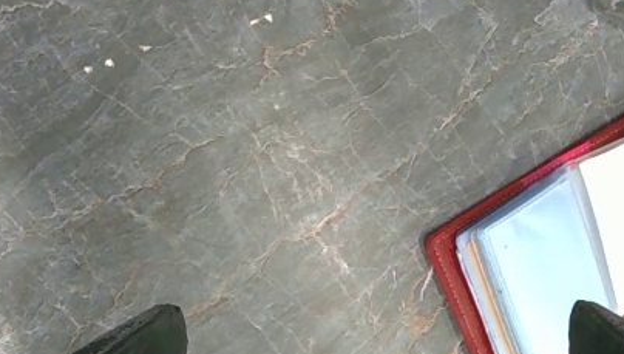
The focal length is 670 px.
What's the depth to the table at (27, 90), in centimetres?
Approximately 23.9 cm.
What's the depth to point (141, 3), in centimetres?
Approximately 24.7 cm.
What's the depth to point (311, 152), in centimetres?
Approximately 27.7 cm.
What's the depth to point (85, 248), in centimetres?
Approximately 25.2 cm.
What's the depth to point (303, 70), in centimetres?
Approximately 27.1 cm.
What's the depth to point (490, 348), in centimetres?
Approximately 31.5 cm.
